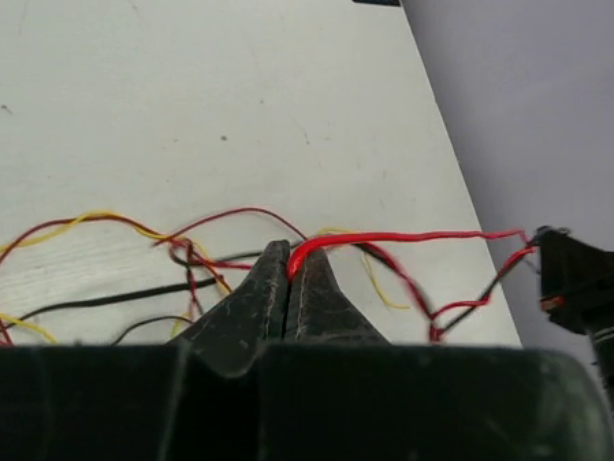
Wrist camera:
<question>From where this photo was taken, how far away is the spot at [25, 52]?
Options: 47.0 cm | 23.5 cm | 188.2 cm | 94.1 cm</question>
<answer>47.0 cm</answer>
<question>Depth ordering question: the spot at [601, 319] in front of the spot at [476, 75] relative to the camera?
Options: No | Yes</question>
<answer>Yes</answer>
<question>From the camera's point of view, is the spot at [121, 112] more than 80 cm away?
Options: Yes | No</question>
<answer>No</answer>
